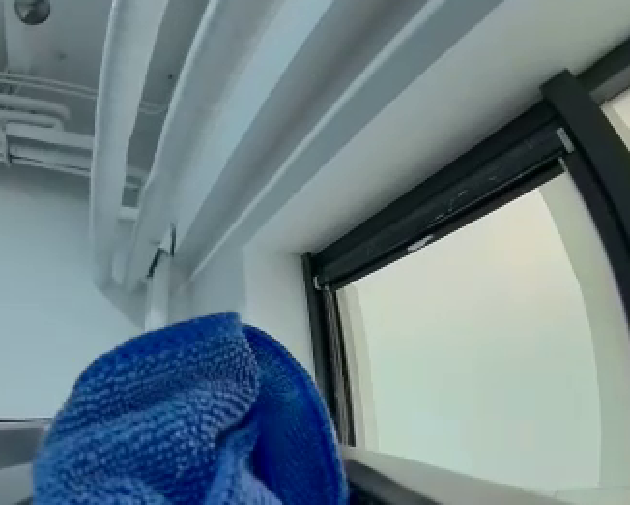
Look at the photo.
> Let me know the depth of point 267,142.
907 millimeters
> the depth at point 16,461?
81 millimeters
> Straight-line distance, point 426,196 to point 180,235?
1107 millimeters
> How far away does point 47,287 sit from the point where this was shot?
1320 millimeters
